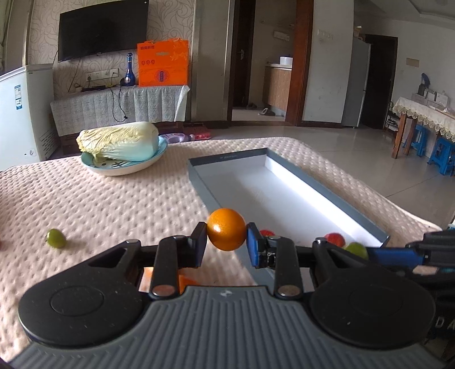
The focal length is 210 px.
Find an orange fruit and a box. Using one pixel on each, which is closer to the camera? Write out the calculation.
Orange fruit: at (226, 227), depth ≈ 14.3 cm
Box: at (163, 60), depth ≈ 141.2 cm
Compare the depths: 14.3 < 141.2
Closer to the camera: orange fruit
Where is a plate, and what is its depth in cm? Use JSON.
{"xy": [121, 169], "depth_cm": 36.1}
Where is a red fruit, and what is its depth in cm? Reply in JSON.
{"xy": [332, 236], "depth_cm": 22.9}
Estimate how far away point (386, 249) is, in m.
0.122
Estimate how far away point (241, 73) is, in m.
3.185
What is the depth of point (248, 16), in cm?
269.7
